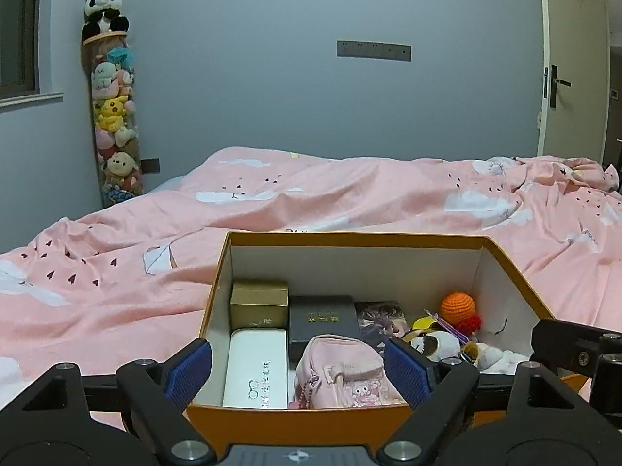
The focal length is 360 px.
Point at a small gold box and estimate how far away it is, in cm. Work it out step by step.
Location: (259, 303)
Opposite edges: (259, 281), (259, 328)
Size in pixels = 328 - 281 = 47 px
Real size ~ 4.9 cm
Depth = focal length * real size / size in pixels = 360 * 4.9 / 47 = 37.5 cm
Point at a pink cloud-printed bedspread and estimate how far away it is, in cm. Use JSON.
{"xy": [38, 310], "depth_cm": 29.5}
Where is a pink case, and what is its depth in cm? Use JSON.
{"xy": [337, 371], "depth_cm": 27.6}
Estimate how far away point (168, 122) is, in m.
1.875
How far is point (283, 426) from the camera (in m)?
0.197
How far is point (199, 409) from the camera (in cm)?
19.0
